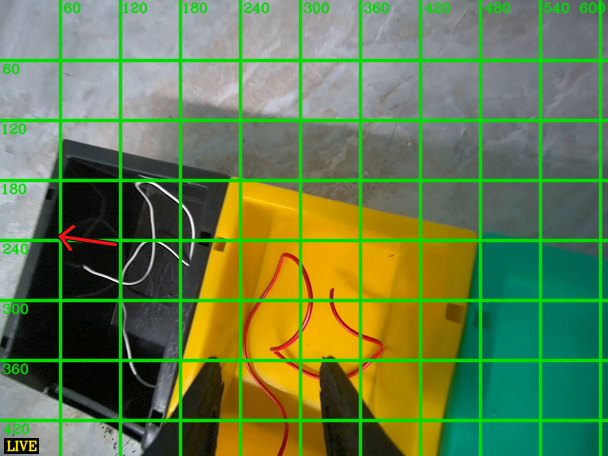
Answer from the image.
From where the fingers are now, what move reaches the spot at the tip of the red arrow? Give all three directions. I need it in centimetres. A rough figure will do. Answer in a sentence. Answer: In gripper coordinates, the offset from the fingertips to the spot at the tip of the red arrow is 14cm left, 0cm up and 9cm forward.
